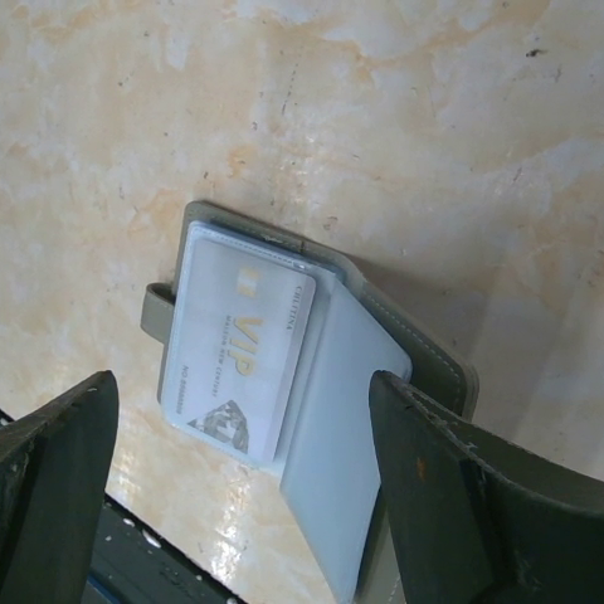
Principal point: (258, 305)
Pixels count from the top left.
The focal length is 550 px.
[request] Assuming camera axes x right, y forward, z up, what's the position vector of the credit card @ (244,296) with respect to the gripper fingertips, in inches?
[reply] (-0.1, 2.6, 1.0)
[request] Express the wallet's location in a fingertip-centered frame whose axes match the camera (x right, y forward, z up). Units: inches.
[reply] (2.0, -0.3, 0.1)
